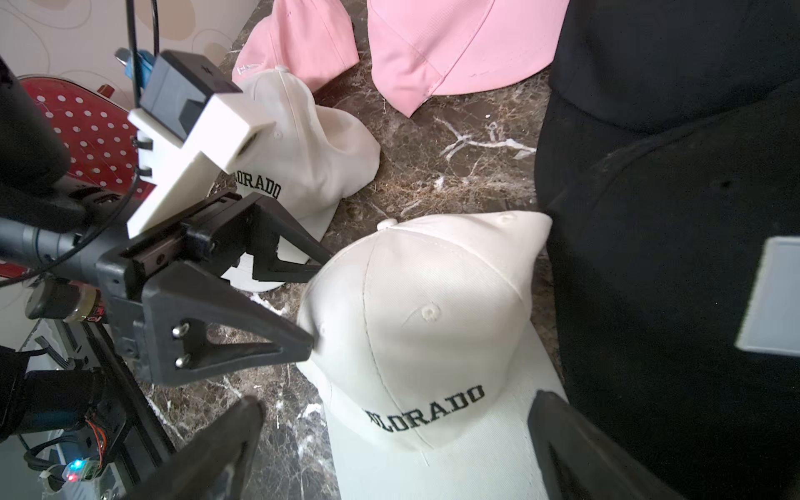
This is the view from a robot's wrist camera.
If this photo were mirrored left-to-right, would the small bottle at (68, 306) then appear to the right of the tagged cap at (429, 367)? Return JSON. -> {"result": "yes"}
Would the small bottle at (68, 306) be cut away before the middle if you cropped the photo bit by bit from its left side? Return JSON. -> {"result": "yes"}
